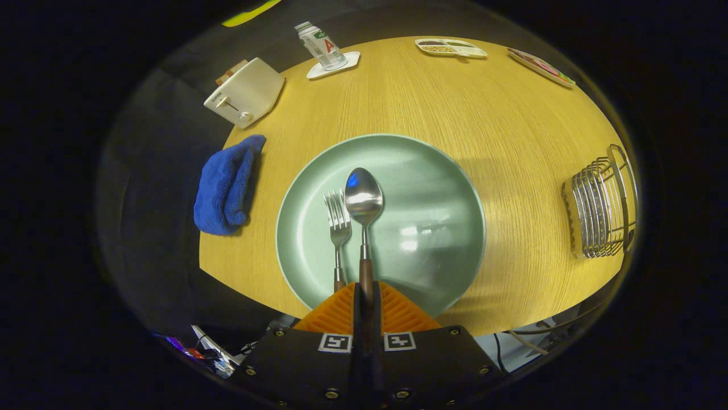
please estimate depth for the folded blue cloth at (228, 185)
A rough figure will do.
223 mm
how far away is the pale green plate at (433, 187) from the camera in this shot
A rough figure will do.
168 mm
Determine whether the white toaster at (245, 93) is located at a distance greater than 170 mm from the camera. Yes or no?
yes
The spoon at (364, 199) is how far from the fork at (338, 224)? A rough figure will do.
41 mm
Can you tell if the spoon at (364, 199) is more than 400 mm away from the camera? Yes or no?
no
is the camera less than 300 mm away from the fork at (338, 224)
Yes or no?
yes
